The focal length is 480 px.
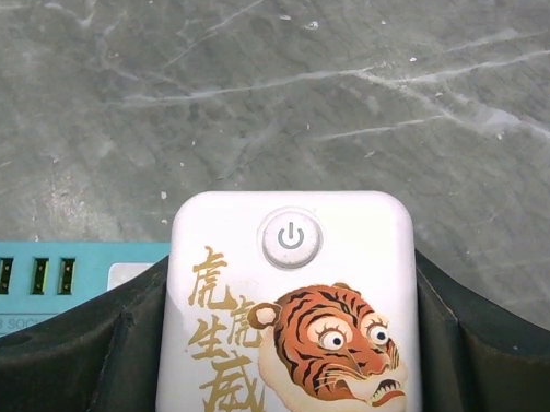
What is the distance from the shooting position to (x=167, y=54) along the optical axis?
0.22 m

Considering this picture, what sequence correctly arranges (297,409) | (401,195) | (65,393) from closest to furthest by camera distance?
(65,393) < (297,409) < (401,195)

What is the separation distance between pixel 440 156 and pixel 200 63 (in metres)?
0.12

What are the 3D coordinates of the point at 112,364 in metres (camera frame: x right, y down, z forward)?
(-0.026, 0.026, 0.081)

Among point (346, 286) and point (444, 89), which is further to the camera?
point (444, 89)

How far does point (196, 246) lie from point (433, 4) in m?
0.17

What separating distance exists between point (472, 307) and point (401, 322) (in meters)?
0.02

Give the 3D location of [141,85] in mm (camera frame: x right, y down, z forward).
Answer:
(-59, -54, 219)

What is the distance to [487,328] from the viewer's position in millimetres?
78

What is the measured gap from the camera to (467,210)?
19.4 cm

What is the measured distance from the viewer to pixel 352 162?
7.98 inches

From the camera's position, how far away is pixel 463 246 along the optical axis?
0.19 meters

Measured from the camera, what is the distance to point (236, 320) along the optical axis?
10.5 cm

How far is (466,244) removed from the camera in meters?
0.19

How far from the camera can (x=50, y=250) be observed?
0.574ft

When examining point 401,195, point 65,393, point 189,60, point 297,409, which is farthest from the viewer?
point 189,60

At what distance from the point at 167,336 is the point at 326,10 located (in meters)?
0.17

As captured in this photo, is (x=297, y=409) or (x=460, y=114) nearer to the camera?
(x=297, y=409)

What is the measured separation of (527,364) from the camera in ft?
0.17

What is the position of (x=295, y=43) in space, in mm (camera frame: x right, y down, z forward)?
(10, -75, 217)

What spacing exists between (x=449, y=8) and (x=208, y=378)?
197 millimetres

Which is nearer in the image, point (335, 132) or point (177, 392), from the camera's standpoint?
point (177, 392)

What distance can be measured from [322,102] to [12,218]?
0.463ft
